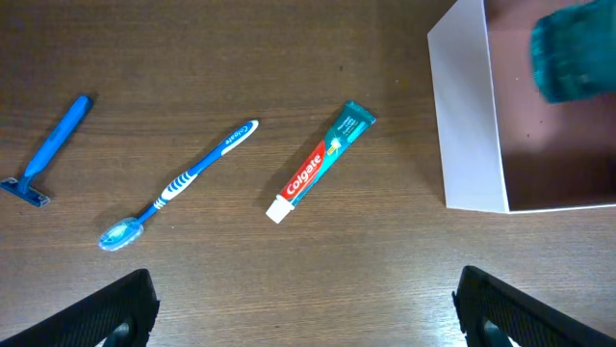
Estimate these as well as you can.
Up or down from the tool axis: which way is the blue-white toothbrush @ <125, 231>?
You'd move down.
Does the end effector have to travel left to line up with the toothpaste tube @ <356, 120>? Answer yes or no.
No
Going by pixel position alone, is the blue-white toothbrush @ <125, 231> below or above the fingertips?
In the 2D image, the blue-white toothbrush @ <125, 231> is above the fingertips.
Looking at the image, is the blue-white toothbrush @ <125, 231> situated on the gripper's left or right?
Left for the blue-white toothbrush @ <125, 231>.
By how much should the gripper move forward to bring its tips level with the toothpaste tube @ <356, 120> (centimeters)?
Estimated 23.9 centimeters.
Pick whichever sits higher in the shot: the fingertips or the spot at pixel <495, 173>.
In the shot, the spot at pixel <495, 173> appears higher than the fingertips.
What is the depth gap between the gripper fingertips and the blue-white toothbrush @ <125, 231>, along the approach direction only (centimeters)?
Close to 16.4 centimeters.
